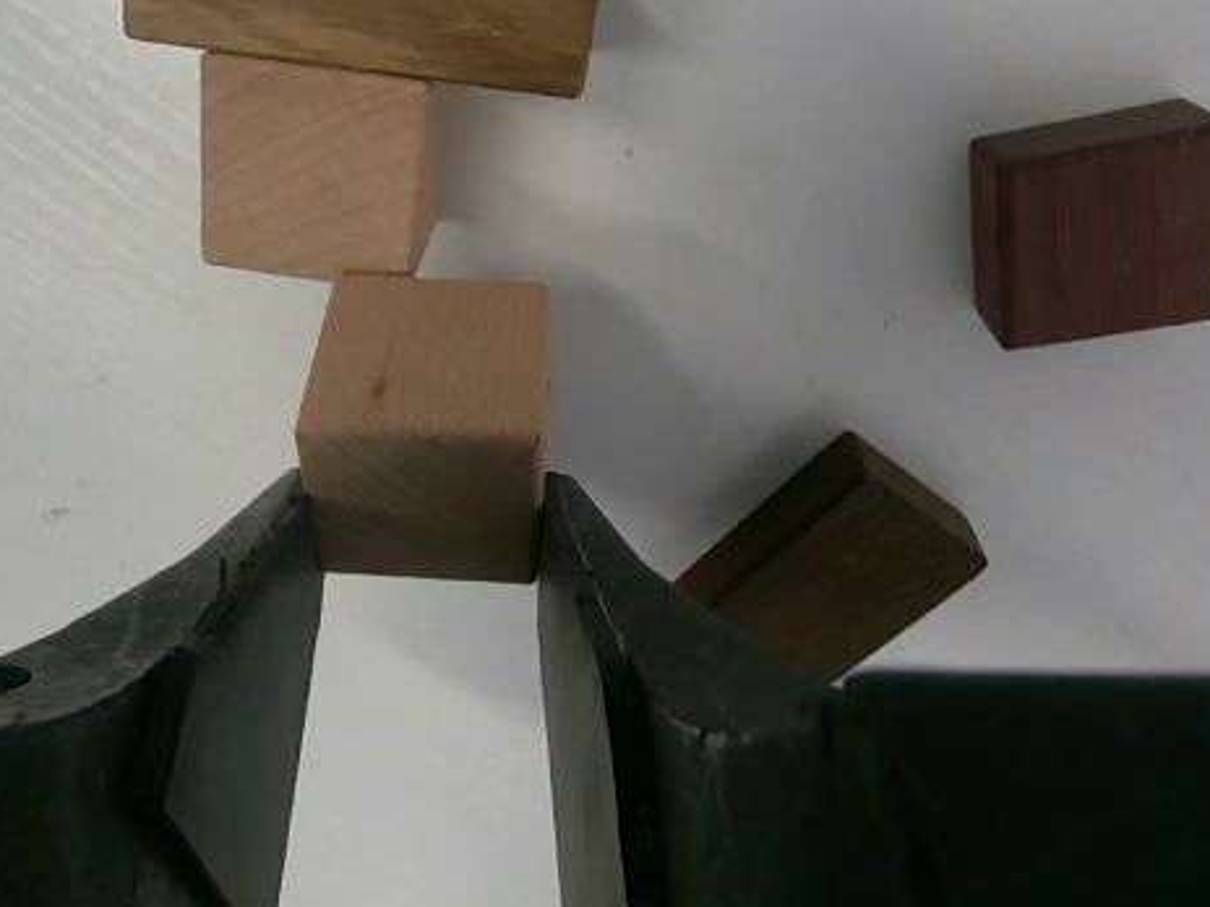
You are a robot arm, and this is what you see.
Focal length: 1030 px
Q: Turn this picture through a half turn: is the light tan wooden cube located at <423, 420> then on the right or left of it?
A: Right.
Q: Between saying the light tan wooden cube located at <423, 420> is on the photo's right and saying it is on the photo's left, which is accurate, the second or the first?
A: The second.
